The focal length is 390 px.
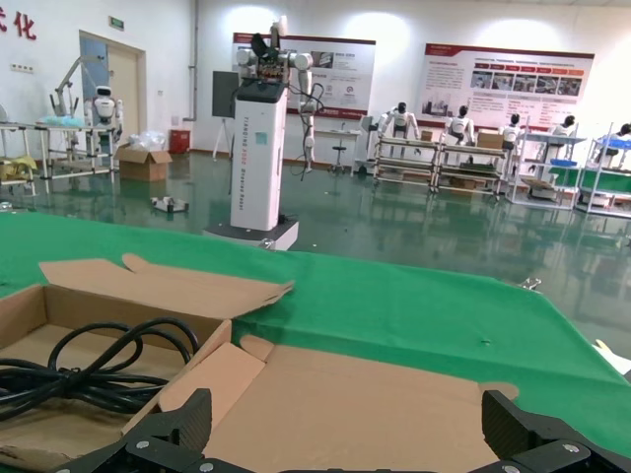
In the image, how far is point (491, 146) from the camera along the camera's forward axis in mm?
5899

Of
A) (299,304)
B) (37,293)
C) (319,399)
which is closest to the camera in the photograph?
(319,399)

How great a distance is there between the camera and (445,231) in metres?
4.148

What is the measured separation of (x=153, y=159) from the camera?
17.333 ft

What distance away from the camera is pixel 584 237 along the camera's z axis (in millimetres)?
4371

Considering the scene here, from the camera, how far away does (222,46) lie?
6676 mm

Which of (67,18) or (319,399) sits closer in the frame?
(319,399)

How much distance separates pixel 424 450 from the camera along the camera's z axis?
32.5 centimetres

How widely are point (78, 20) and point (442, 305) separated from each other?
6467mm

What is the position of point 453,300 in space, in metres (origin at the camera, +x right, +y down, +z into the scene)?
(0.230, 0.104, 0.656)

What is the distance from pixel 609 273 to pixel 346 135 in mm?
4432

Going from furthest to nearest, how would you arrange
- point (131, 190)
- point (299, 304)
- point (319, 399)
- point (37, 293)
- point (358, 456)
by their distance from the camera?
point (131, 190) → point (299, 304) → point (37, 293) → point (319, 399) → point (358, 456)

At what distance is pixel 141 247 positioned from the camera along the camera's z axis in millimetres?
760

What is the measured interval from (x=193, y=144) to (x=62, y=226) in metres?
6.893

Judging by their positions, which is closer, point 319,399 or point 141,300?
point 319,399

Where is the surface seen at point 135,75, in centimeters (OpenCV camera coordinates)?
(-290.4, -261.1, 610.6)

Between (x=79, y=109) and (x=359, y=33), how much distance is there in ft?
14.418

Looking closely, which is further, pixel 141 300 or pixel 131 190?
pixel 131 190

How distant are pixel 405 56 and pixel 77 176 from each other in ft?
17.114

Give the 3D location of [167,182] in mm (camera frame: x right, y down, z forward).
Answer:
(-2038, -761, 5217)

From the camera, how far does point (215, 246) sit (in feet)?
2.617

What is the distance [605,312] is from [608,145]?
363.7 centimetres

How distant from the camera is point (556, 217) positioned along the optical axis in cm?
524.1
